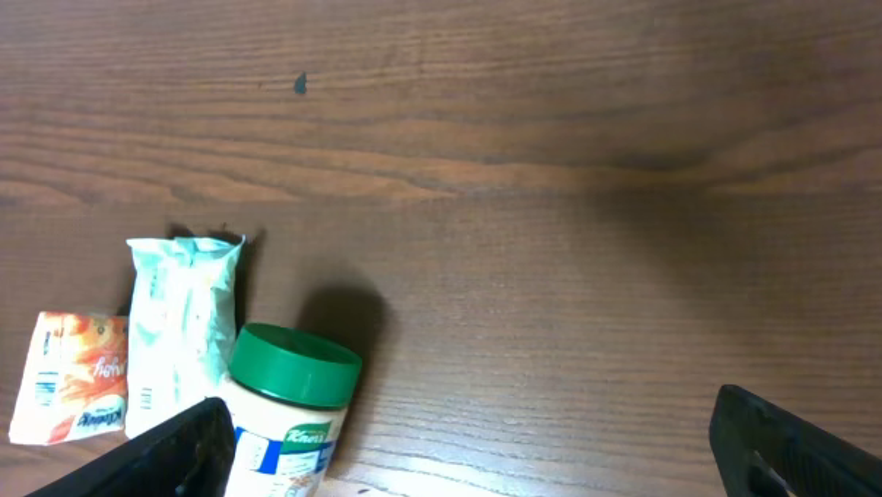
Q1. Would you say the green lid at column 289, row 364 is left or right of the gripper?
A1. Left

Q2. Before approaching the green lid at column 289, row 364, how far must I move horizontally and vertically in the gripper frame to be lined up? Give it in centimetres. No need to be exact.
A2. 8cm to the left, 7cm down

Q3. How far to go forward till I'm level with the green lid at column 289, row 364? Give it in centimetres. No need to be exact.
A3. 11cm

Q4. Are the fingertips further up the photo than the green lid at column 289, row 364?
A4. No

